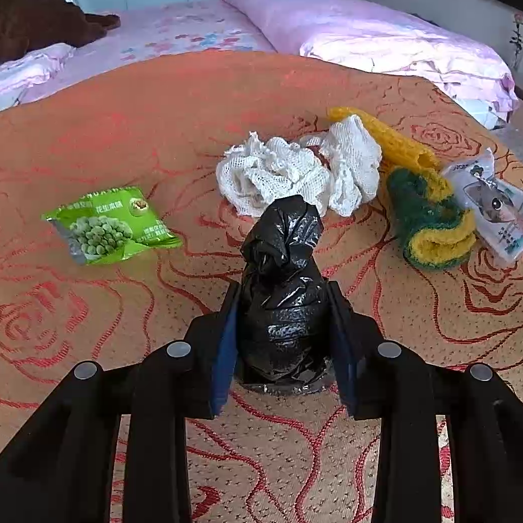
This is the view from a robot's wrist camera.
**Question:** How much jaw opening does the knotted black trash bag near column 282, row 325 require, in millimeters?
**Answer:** 29 millimeters

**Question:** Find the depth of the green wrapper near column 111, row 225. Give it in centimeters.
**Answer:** 13.4 centimeters

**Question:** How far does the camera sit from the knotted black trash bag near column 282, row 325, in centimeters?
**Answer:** 9.4 centimeters

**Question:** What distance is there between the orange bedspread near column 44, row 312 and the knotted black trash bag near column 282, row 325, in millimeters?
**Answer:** 116 millimeters

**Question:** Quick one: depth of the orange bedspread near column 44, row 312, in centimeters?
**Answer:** 11.3 centimeters

